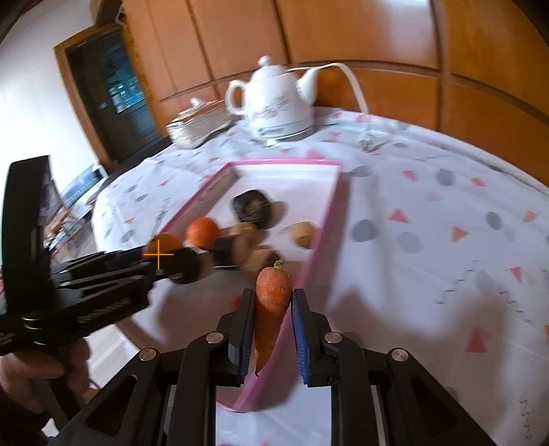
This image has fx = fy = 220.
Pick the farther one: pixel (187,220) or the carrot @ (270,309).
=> pixel (187,220)
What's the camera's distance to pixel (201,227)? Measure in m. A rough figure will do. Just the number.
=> 0.23
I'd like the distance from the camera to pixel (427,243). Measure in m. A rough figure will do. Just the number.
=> 0.20
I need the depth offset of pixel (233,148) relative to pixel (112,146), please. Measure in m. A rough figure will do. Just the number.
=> -2.63
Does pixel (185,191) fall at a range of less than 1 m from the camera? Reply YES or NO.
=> YES
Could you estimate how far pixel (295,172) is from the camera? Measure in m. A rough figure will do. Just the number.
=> 0.32
